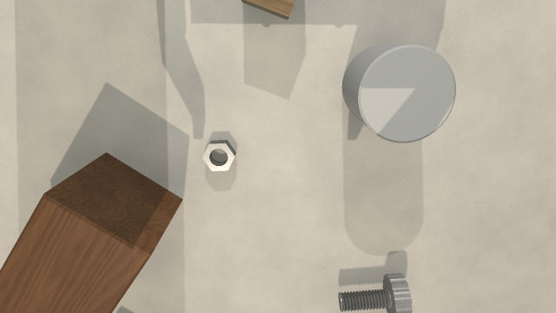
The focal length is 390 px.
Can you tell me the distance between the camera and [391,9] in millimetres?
208

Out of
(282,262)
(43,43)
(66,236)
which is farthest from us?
(282,262)

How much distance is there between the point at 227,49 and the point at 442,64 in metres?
0.11

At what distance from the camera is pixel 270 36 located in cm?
21.1

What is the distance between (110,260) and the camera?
17.3 cm

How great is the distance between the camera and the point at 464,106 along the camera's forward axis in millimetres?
223

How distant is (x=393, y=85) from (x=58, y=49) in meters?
0.18

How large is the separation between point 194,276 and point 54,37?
0.529 ft

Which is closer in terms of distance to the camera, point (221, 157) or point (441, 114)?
point (441, 114)

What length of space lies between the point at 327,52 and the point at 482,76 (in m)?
0.09

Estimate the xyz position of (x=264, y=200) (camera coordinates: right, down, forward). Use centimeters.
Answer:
(-0.8, 2.7, 23.7)

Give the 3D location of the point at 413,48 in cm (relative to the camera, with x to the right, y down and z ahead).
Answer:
(5.9, -4.7, 17.0)

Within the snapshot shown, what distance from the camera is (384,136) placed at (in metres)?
0.18

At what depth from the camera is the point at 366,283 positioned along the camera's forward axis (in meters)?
0.25

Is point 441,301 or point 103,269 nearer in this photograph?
point 103,269

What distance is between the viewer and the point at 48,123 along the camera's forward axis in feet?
0.73

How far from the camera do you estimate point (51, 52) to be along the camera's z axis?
0.21m
